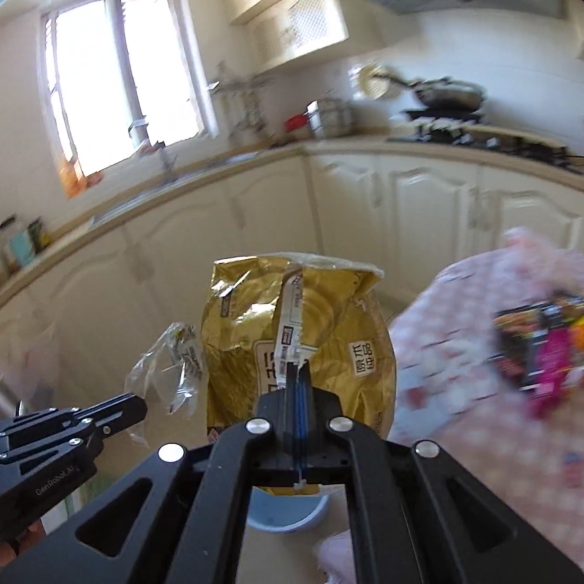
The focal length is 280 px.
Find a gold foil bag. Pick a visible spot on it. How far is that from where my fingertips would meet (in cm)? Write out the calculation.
Where the fingertips would meet: at (295, 376), depth ≈ 12.9 cm
Gold foil bag: at (272, 311), depth ≈ 13.1 cm
Forward = object depth − fingertip depth = 13.1 − 12.9 = 0.2 cm
Right of the fingertips ≈ -1.1 cm
Down from the fingertips ≈ -3.1 cm
Straight-line distance = √(forward² + right² + down²) = √(0.2² + (-1.1)² + (-3.1)²) = 3.3 cm
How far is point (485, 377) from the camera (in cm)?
17.6
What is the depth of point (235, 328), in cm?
13.6
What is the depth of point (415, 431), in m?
0.161
